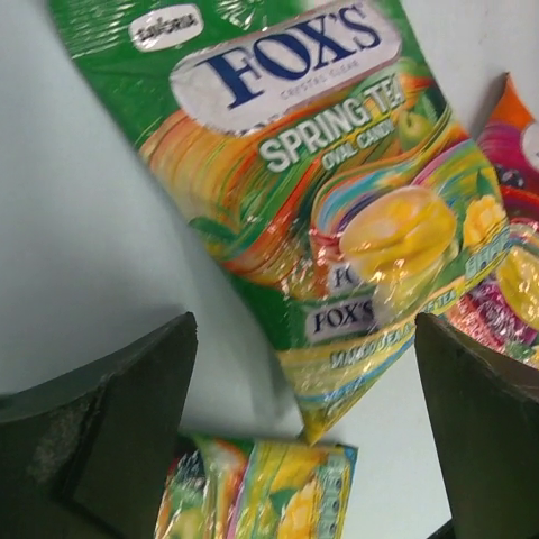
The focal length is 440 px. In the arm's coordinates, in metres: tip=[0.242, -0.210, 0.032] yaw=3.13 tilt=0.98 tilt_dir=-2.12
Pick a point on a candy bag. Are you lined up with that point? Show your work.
Candy bag: at (301, 137)
Going straight down, the gripper lands at: (301, 325)
Gap right in the image ≈ 0.001 m
Gap up in the image ≈ 0.063 m
Image right, in the arm's axes = (cos(yaw), sin(yaw)) = (cos(3.13), sin(3.13)) = (-1.000, 0.012)
Image up, in the arm's axes = (-sin(yaw), cos(yaw)) = (-0.012, -1.000)
Move = gap right × image right + gap up × image up = 0.001 × (-1.000, 0.012) + 0.063 × (-0.012, -1.000) = (-0.002, -0.063) m
Target = tip + move = (0.242, -0.210) + (-0.002, -0.063) = (0.240, -0.273) m
Distance to move = √((-0.002)² + (-0.063)²) = 0.063 m
Lined up (within 0.02 m)? 0.063 ≥ 0.02, so no
